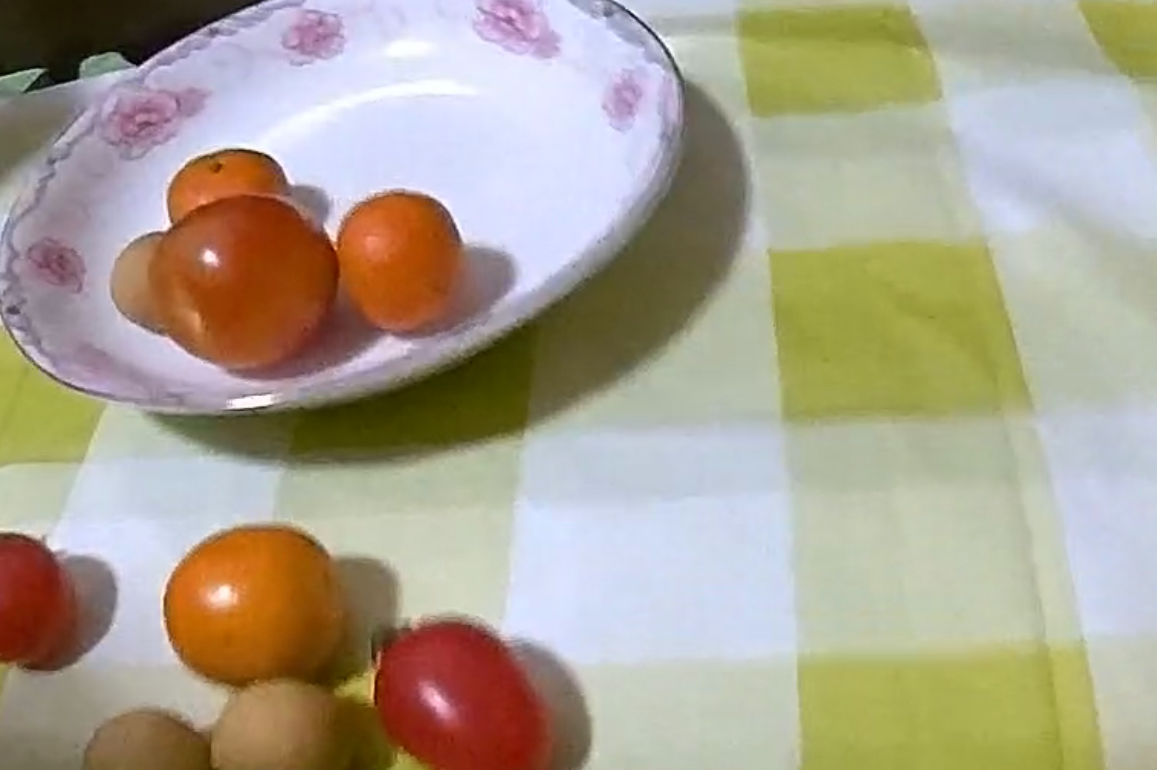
Which way, right or left in the image, would the red fruit @ (9, 595) be shoved if the tomato @ (459, 706) were pushed straight into it? left
A point further along the ray from the tomato @ (459, 706) past the red fruit @ (9, 595) lies on which side of the red fruit @ (9, 595), right or left? left
